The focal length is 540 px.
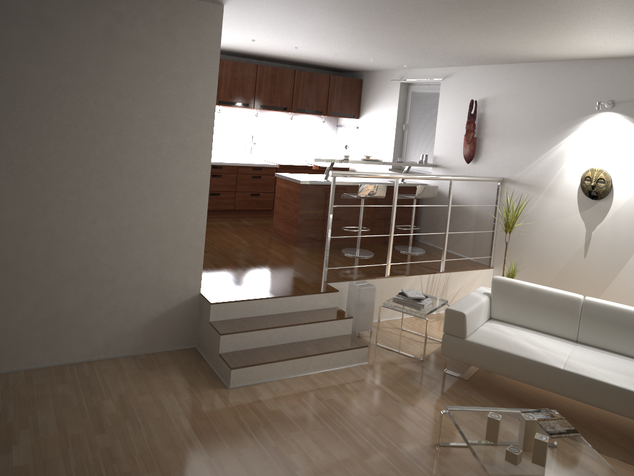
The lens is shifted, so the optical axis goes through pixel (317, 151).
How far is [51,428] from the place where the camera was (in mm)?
3205

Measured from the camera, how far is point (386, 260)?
616 centimetres

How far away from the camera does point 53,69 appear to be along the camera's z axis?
3.77m

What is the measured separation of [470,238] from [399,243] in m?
0.93

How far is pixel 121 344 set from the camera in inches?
165

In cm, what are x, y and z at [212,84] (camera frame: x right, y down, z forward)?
(-84, -53, 436)

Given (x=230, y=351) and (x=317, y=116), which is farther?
(x=317, y=116)

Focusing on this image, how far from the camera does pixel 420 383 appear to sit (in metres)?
4.20

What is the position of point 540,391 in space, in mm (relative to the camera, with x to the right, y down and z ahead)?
(1759, 1886, 4260)

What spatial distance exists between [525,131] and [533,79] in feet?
1.88

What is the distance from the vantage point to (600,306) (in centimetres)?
427

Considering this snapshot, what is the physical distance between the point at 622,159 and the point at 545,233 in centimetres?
112

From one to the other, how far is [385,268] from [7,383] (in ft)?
11.7

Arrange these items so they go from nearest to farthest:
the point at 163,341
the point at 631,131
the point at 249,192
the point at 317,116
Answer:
the point at 163,341, the point at 631,131, the point at 249,192, the point at 317,116

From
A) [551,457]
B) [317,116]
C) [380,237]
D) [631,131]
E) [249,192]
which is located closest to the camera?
[551,457]

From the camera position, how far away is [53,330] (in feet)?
12.9

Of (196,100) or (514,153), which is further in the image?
(514,153)

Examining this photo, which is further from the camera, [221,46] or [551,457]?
[221,46]

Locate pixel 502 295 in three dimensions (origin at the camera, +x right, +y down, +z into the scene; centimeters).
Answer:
(159, 124, 466)

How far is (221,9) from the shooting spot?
4342mm

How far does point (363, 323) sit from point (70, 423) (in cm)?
256

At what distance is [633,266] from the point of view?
4.92 m

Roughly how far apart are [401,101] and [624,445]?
516 cm
